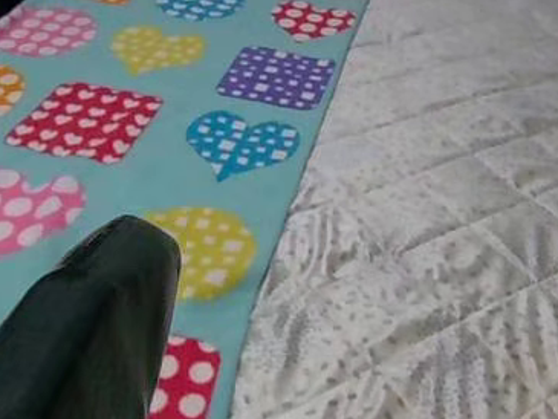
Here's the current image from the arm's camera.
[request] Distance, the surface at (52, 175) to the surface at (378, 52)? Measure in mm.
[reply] 482 millimetres
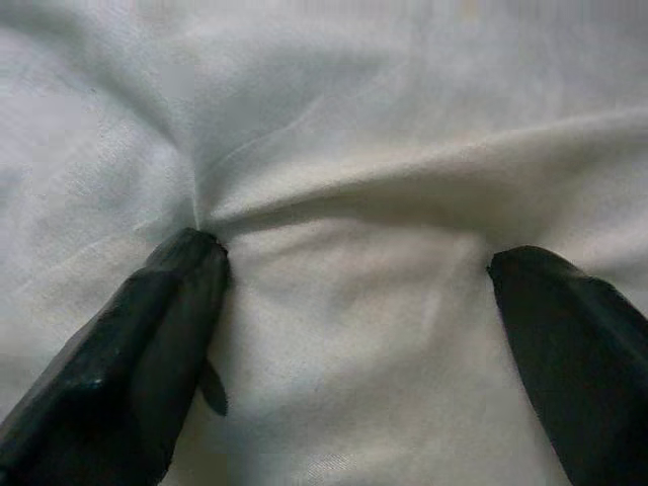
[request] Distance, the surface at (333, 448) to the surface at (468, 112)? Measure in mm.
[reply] 79 millimetres
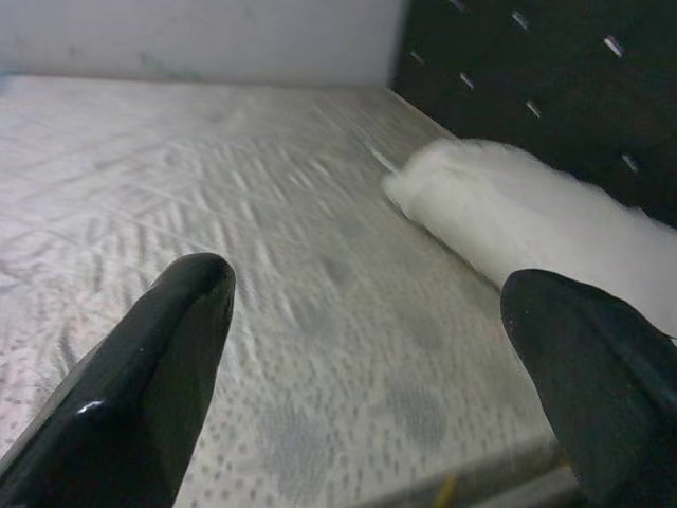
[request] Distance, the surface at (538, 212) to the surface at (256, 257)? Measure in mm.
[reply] 451 millimetres
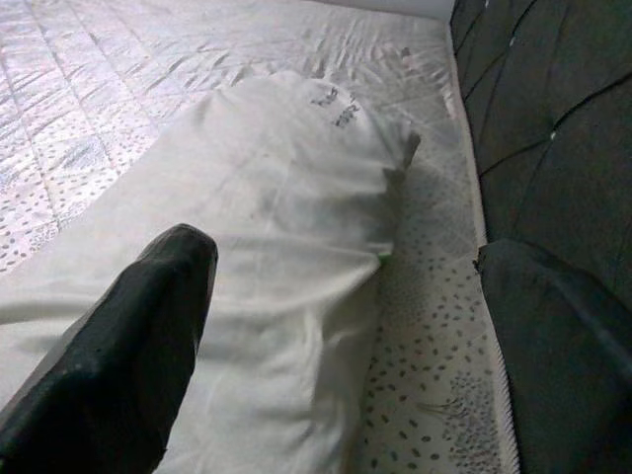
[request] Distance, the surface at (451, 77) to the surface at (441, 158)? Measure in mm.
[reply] 370 millimetres
